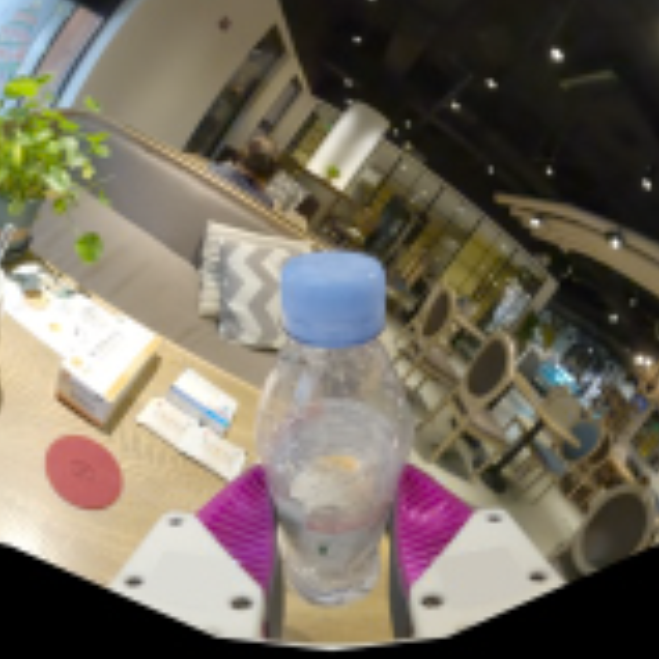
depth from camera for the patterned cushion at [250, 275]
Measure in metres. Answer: 1.19 meters
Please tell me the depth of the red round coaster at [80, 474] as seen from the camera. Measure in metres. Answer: 0.28 meters
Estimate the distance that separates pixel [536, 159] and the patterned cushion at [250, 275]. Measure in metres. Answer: 4.18 meters
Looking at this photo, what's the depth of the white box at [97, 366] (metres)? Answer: 0.35 meters
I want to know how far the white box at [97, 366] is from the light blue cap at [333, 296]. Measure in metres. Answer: 0.38 meters
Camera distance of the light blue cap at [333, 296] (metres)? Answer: 0.08 meters
